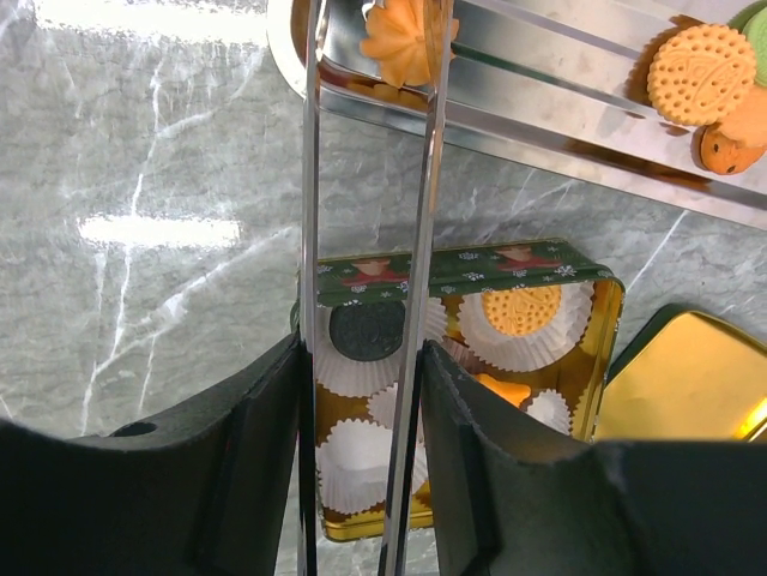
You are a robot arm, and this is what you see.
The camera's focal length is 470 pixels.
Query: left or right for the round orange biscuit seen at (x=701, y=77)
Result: right
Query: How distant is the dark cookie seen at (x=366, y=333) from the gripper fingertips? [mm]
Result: 120
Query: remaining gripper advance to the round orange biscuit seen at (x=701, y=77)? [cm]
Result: 14.8
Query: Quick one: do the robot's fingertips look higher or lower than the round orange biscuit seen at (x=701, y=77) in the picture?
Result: lower
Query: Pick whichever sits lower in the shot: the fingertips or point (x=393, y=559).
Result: point (x=393, y=559)
